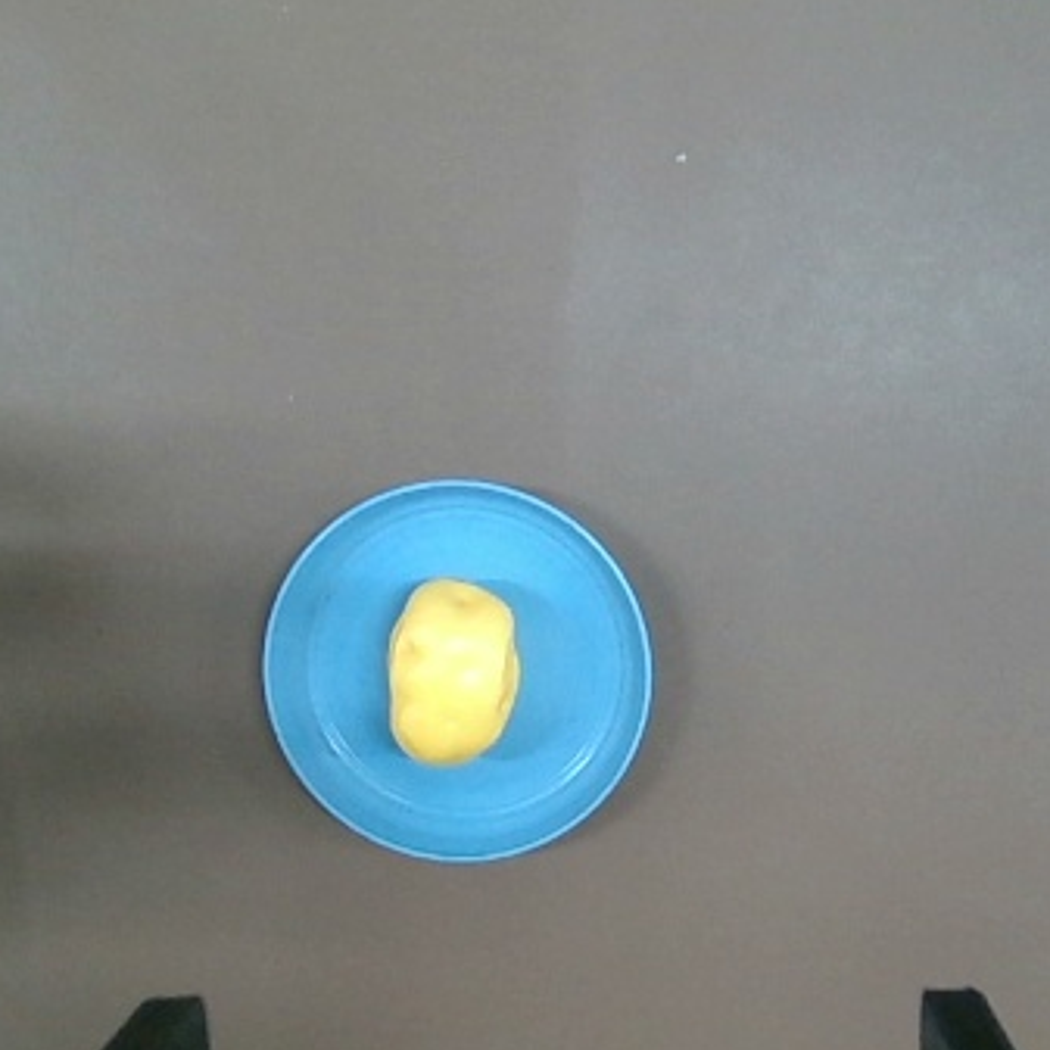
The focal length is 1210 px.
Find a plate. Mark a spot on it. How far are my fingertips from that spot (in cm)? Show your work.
Where the fingertips would meet: pixel (566, 1014), depth ≈ 16.4 cm
Plate: pixel (565, 749), depth ≈ 63.5 cm
Ahead = object depth - fingertip depth = 63.5 - 16.4 = 47.1 cm
Right of the fingertips ≈ -3.2 cm
Down from the fingertips ≈ 3.2 cm
Total distance = √(ahead² + right² + down²) = √(47.1² + (-3.2)² + 3.2²) = 47.3 cm
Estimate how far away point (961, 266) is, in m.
0.611
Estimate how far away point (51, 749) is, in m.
0.648
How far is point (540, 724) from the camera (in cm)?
63.5
